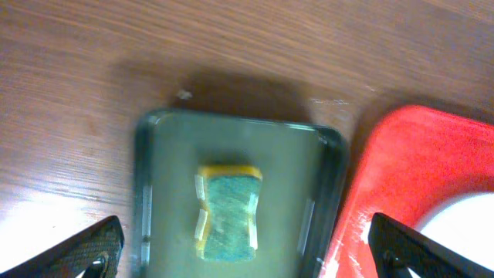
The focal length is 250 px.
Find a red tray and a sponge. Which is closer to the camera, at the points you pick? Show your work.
Red tray: at (426, 165), depth ~ 29.1 cm
Sponge: at (227, 184), depth ~ 24.3 cm
Compare the depths: 24.3 < 29.1
Closer: sponge
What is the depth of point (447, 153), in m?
0.291
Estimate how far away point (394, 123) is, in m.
0.272
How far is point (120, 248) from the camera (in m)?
0.095
